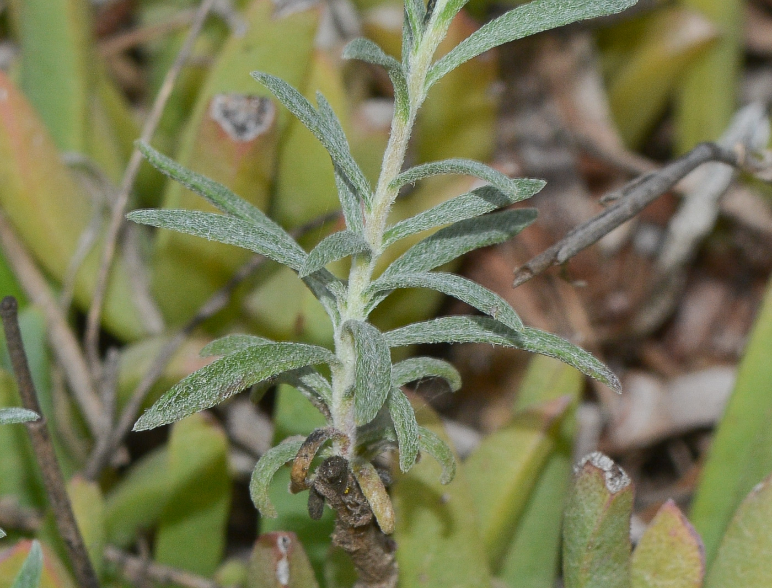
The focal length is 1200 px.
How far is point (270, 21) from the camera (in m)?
0.18
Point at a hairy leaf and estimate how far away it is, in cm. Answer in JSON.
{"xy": [504, 339], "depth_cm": 12.7}
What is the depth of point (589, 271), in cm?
22.6
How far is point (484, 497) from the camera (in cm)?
15.4
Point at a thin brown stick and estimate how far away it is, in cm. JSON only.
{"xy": [169, 353], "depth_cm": 17.7}
